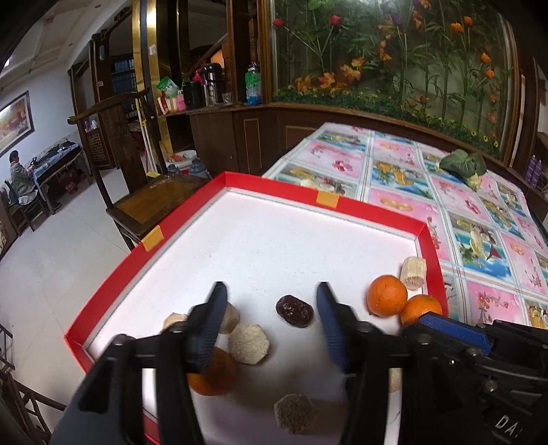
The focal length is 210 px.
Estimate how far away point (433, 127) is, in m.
0.90
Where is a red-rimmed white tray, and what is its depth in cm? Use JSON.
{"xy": [271, 238], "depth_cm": 20.9}
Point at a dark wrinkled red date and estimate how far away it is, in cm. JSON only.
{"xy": [297, 313], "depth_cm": 13.1}
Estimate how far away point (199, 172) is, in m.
1.51
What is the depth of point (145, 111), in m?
0.85
